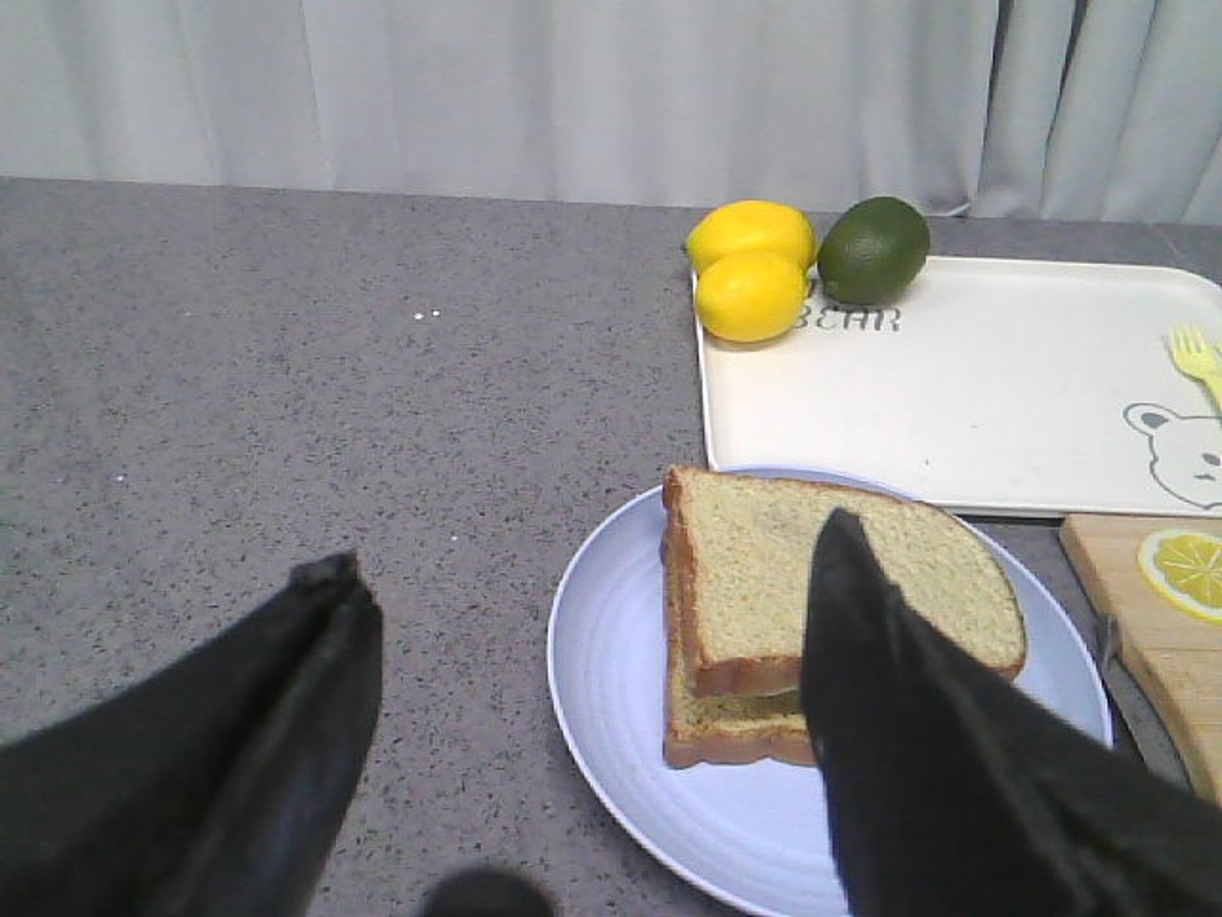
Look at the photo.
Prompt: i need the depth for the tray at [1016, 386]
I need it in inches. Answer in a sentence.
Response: Along the camera's viewing axis, the tray at [1016, 386] is 23.0 in out.

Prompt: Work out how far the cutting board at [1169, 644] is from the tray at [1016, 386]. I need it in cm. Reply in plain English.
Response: Straight-line distance, the cutting board at [1169, 644] to the tray at [1016, 386]: 20.7 cm.

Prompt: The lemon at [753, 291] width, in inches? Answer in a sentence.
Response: To fit around the lemon at [753, 291], the fingers should spread 2.8 in.

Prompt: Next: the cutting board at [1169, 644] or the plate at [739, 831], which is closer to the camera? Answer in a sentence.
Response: In the comparison between the cutting board at [1169, 644] and the plate at [739, 831], the closer to the camera is the plate.

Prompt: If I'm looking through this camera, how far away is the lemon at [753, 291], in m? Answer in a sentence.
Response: The camera sees the lemon at [753, 291] at a depth of 0.579 m.

